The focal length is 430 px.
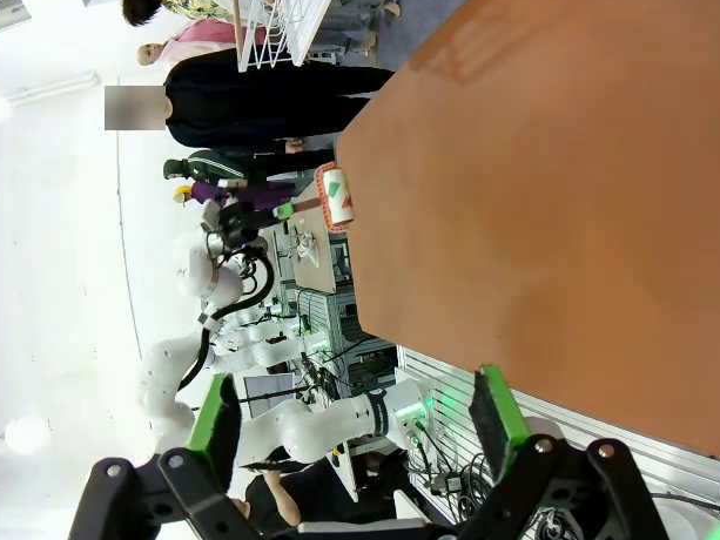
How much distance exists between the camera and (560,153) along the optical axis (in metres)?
0.463

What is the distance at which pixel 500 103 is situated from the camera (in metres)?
0.556

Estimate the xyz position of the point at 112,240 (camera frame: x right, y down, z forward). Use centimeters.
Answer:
(-201.0, -24.9, 304.6)

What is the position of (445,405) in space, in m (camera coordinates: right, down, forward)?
(0.212, 0.334, 0.999)

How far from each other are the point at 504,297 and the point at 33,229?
12.167 ft

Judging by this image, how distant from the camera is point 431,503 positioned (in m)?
1.100

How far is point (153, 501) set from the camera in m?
0.096

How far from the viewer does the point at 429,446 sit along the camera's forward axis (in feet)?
3.514

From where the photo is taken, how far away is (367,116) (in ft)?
3.526

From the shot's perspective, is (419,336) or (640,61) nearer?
(640,61)

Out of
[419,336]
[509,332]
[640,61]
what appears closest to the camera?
[640,61]

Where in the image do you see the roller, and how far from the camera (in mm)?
[335,196], 822 mm

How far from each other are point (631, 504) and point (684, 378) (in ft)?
1.189

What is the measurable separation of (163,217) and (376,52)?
2.079 meters

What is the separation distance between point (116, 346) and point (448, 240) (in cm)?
318.3

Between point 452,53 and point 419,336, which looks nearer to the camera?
point 452,53

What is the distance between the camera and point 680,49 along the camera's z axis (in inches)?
10.62

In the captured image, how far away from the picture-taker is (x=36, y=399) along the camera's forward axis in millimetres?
2761
